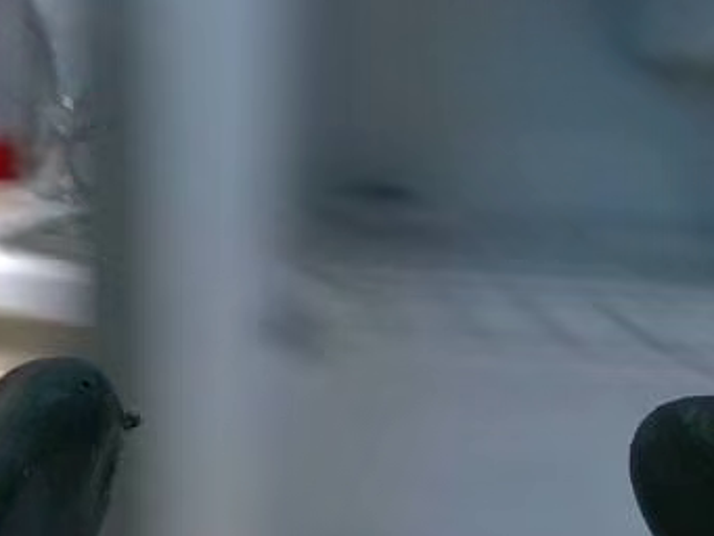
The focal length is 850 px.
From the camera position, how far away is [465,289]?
31.5 centimetres

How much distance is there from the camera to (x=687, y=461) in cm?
9.1

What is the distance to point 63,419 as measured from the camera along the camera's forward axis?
0.271 ft

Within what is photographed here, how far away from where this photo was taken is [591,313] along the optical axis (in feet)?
1.021

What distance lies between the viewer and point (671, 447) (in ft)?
0.311

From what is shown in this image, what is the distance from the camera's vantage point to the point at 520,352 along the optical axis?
0.312 metres

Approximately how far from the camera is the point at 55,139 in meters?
0.967

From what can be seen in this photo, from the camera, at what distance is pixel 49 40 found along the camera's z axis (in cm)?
96.5
